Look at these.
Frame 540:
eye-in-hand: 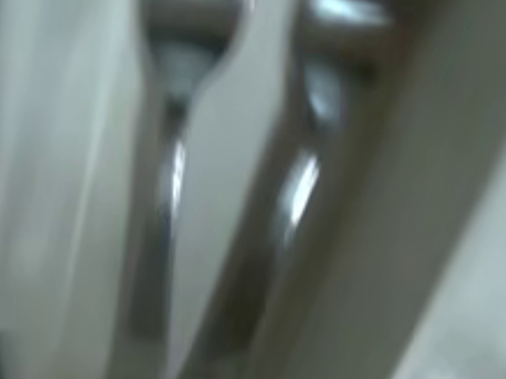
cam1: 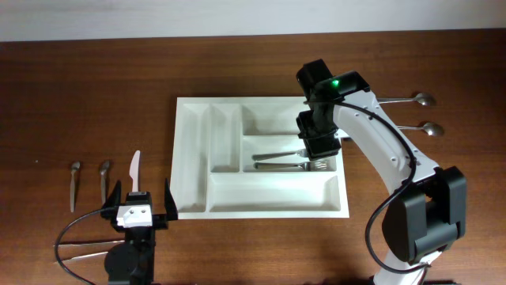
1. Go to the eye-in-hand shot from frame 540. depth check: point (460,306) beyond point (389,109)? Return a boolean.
true
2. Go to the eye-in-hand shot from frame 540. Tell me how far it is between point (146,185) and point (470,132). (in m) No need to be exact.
0.09
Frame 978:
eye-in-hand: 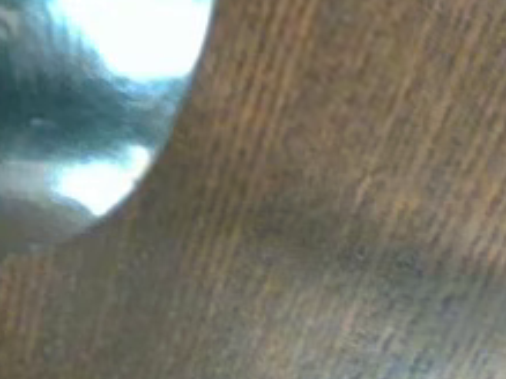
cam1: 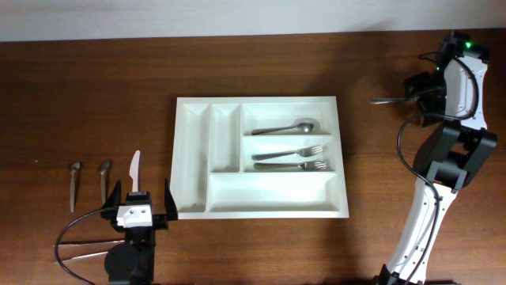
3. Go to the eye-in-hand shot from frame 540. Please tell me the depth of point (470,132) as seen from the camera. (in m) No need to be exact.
0.17
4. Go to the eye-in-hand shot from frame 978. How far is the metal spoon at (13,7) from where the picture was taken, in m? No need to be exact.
0.08
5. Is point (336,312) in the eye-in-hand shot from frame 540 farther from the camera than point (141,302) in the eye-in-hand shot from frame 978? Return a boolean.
true
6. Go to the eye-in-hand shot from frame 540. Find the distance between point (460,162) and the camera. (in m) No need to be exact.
0.17
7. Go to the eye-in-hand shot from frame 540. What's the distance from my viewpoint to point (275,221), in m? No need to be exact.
0.22
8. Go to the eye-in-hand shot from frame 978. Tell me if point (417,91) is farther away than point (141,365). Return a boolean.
false
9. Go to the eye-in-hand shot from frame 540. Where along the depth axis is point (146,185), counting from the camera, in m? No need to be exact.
0.21
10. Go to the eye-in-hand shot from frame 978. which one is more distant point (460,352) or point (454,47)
point (460,352)
